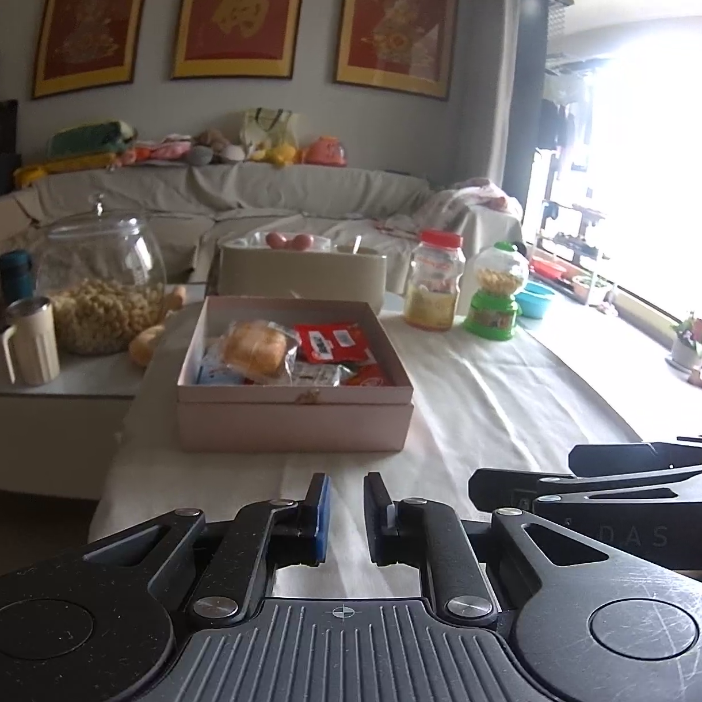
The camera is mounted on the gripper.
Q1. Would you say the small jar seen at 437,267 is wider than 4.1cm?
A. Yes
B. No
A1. A.

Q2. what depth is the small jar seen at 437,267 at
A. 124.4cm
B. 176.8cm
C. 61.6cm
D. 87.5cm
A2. C.

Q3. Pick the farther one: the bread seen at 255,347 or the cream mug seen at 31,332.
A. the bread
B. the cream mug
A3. B.

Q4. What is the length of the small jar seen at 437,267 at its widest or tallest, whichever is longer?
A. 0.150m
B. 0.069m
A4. A.

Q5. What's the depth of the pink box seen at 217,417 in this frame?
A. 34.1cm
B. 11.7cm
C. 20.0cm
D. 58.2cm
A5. A.

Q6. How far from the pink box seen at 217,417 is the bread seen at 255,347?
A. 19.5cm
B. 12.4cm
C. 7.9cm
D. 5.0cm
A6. C.

